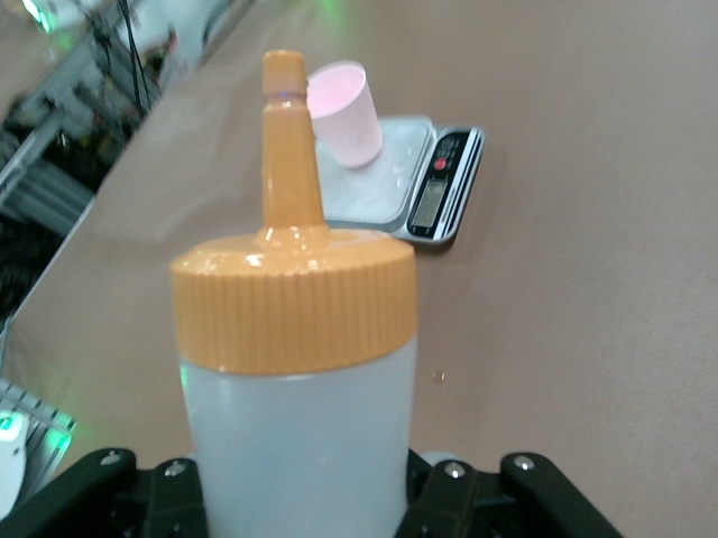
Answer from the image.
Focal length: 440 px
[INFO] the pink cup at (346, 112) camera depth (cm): 41
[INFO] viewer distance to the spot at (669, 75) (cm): 43
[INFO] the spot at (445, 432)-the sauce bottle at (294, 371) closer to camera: sauce bottle at (294, 371)
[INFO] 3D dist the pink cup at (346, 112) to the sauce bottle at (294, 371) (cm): 37
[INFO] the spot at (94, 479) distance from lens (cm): 9
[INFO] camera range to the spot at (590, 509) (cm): 9
